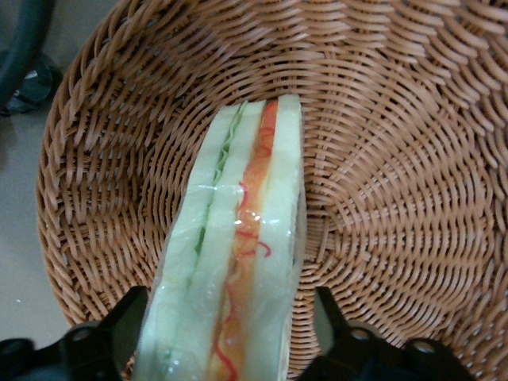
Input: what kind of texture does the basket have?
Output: it has a woven, wicker-like texture with ridges curving around it.
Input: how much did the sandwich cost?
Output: can't tell from the photo
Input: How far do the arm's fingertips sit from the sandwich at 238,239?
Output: 5.5 centimeters
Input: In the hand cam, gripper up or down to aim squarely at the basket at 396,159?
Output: up
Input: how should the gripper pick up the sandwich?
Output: grip it gently by its sides so the soft bread doesn't get squashed.
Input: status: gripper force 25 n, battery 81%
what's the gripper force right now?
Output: the gripper force is 25 n.
